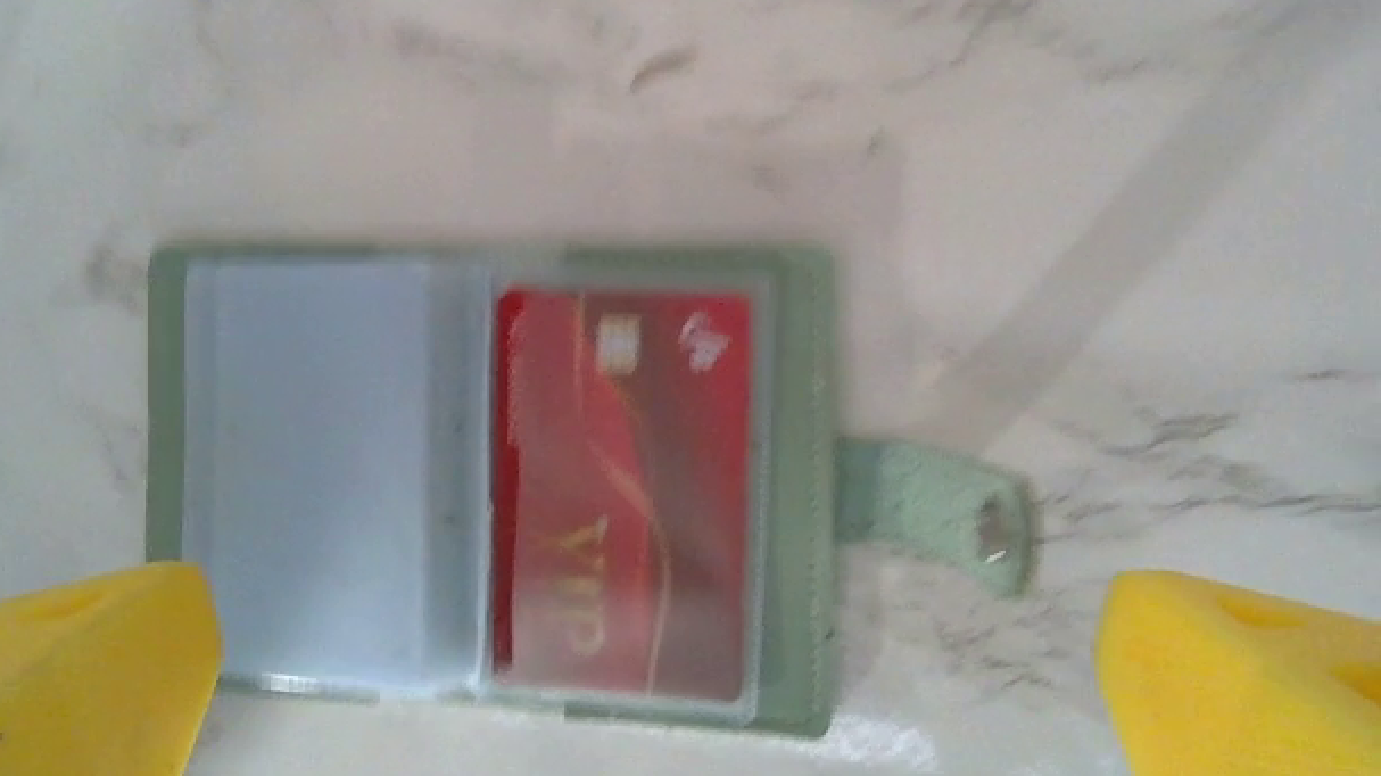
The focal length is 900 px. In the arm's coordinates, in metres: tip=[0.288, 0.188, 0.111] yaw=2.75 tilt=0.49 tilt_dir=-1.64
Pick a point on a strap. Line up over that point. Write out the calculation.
Strap: pixel (933, 501)
Going straight down, the gripper lands at: (736, 457)
Offset right in the image ≈ 0.041 m
Offset up in the image ≈ -0.010 m
Image right, in the arm's axes = (cos(yaw), sin(yaw)) = (cos(2.75), sin(2.75)) = (-0.924, 0.382)
Image up, in the arm's axes = (-sin(yaw), cos(yaw)) = (-0.382, -0.924)
Move = offset right * image right + offset up * image up = 0.041 * (-0.924, 0.382) + (-0.010) * (-0.382, -0.924) = (-0.034, 0.025) m
New position = tip + move = (0.288, 0.188) + (-0.034, 0.025) = (0.254, 0.213) m
Distance to move = sqrt((-0.034)^2 + 0.025^2) = 0.042 m
Lined up already (within 0.02 m)? 0.042 >= 0.02, so no
